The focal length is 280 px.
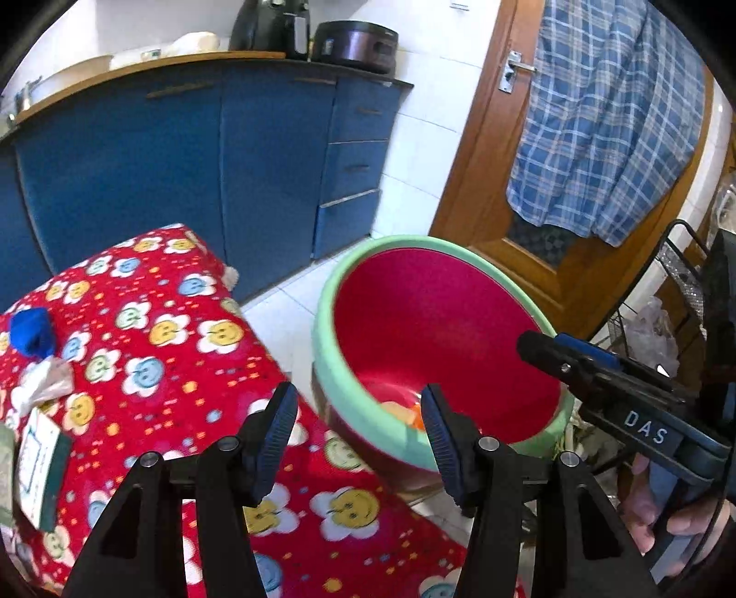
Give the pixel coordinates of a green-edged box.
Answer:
[39,465]

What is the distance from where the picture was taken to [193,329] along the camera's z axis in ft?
0.682

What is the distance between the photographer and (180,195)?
1.676ft

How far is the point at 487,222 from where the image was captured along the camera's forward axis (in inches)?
38.77

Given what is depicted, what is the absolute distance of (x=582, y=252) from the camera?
0.792 meters

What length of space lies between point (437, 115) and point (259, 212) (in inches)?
30.15

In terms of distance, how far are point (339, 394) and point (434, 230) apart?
3.596ft

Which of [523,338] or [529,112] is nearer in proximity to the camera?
[523,338]

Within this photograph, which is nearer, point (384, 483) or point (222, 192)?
point (384, 483)

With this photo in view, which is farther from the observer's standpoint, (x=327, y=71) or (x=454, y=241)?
(x=454, y=241)

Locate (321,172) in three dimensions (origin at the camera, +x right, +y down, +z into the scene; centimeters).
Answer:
(-13.2, -47.4, 85.8)

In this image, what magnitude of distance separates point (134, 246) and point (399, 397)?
0.431 metres

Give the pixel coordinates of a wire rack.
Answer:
(680, 275)

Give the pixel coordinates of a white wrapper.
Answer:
(44, 382)

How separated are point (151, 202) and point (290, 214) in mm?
473

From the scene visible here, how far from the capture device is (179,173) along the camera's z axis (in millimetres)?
474

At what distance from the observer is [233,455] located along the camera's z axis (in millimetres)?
68

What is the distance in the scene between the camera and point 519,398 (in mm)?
273

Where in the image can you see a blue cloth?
[30, 331]

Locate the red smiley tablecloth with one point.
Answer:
[152, 331]

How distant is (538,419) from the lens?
0.202m

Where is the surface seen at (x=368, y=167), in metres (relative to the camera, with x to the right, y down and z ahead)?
(0.028, -0.596, 1.046)
